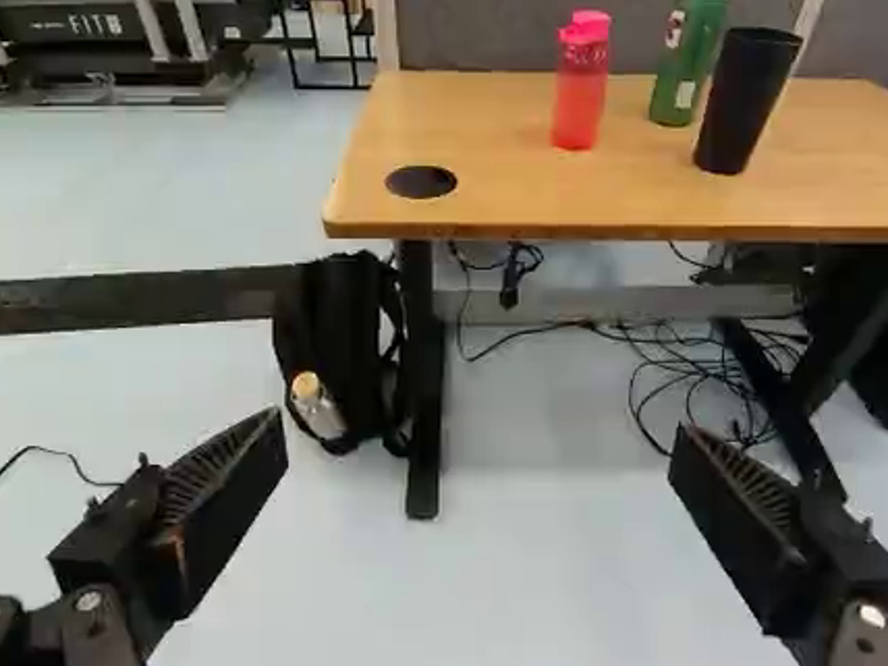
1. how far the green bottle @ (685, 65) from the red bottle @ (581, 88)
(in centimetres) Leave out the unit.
20
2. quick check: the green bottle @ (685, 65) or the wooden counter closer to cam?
wooden counter
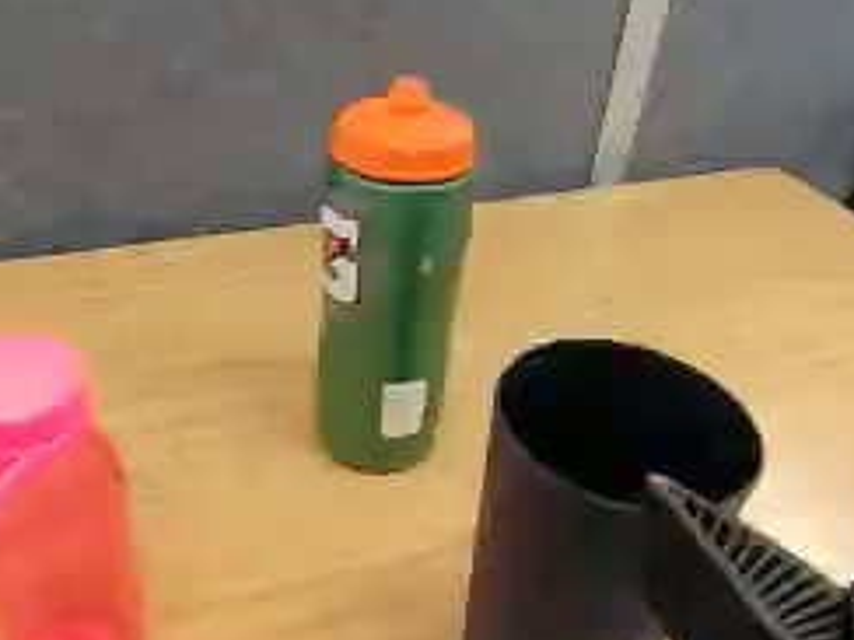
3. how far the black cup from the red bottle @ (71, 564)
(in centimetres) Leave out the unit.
18
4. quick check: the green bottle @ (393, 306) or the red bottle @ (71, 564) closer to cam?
red bottle
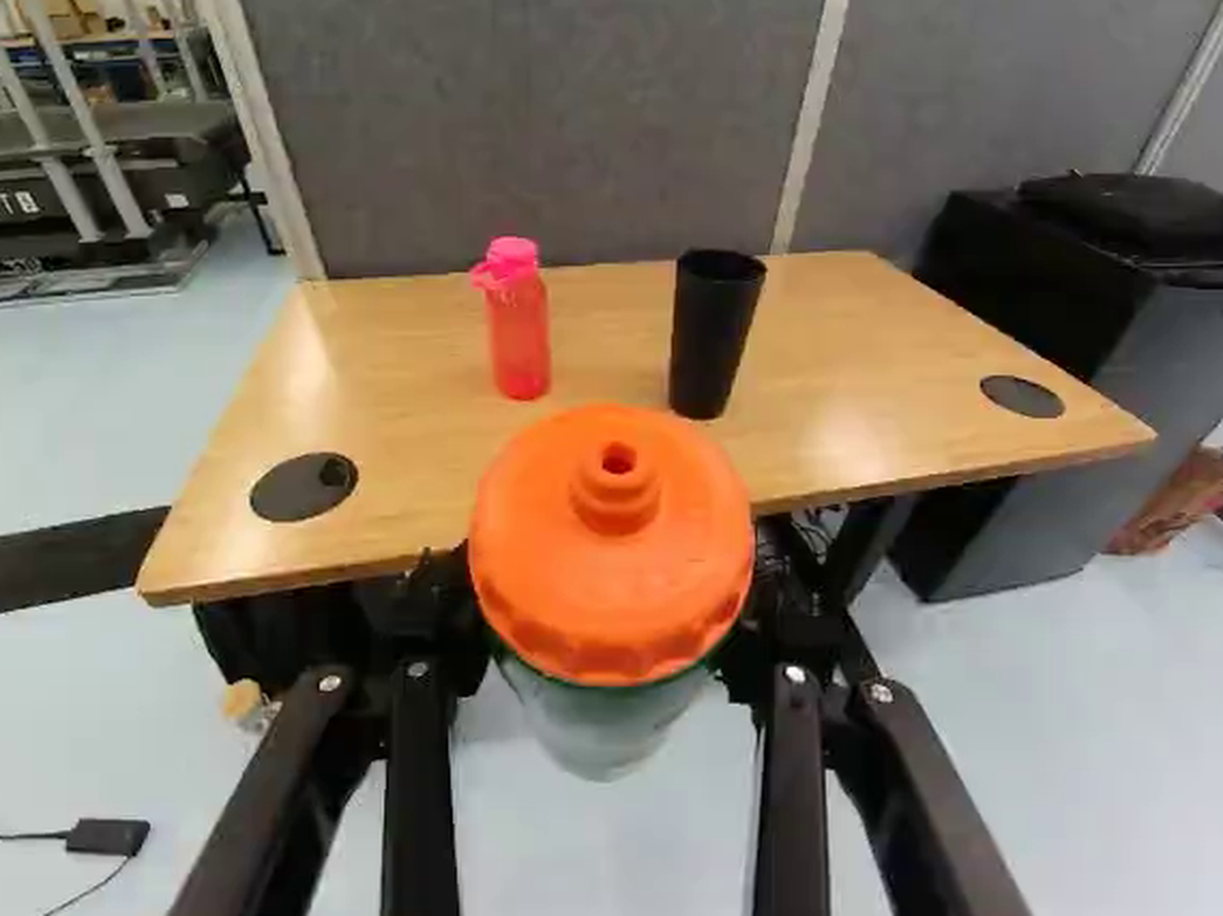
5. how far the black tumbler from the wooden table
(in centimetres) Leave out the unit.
36
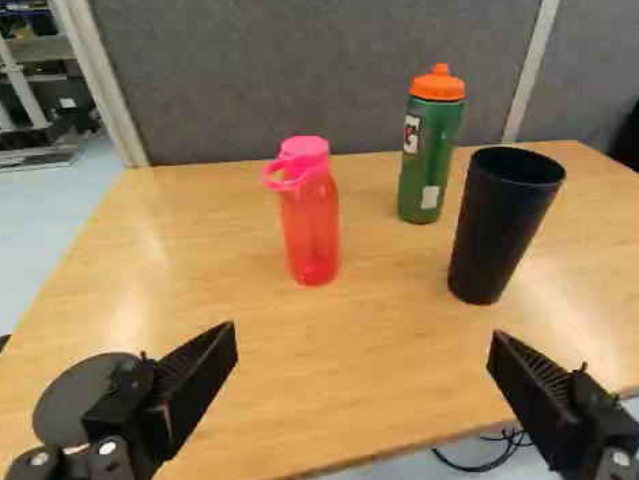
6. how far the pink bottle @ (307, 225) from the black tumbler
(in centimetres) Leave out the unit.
20
